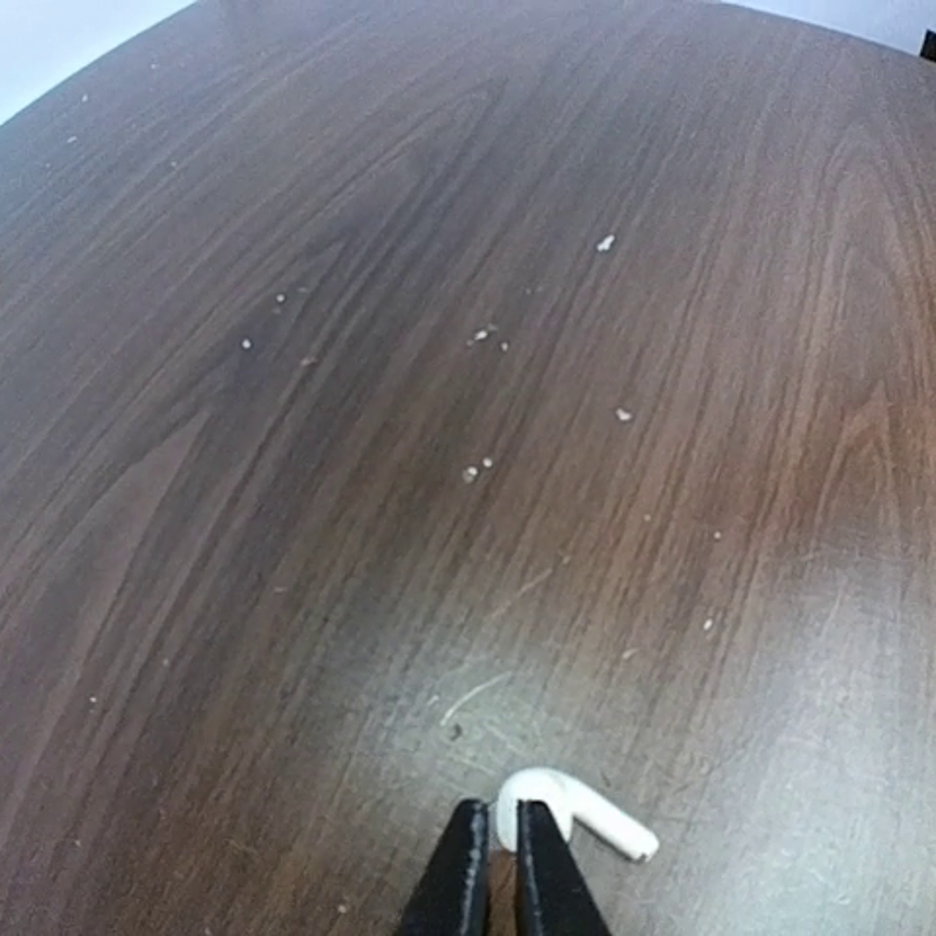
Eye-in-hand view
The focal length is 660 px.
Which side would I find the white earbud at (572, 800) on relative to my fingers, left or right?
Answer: Confirmed: right.
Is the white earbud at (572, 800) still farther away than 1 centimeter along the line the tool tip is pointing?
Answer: Yes
